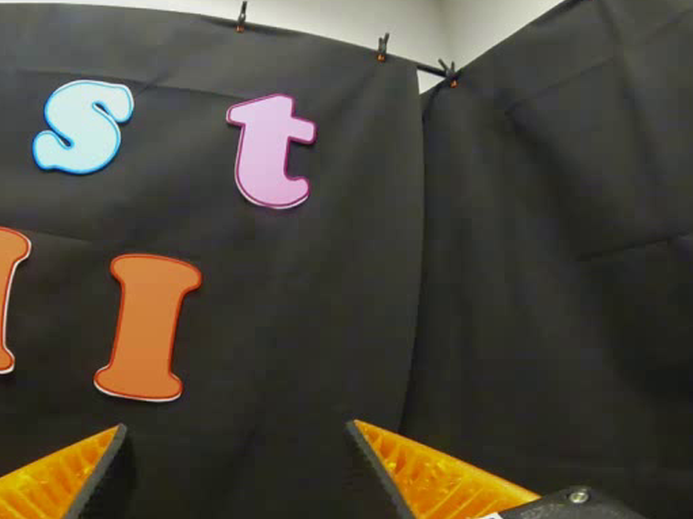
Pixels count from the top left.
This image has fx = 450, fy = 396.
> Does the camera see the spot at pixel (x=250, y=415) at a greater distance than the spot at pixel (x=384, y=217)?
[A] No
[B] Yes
A
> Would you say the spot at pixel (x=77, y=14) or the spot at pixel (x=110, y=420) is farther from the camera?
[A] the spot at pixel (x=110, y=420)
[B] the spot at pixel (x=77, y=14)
B
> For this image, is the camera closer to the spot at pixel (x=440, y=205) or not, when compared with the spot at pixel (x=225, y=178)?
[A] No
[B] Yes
A
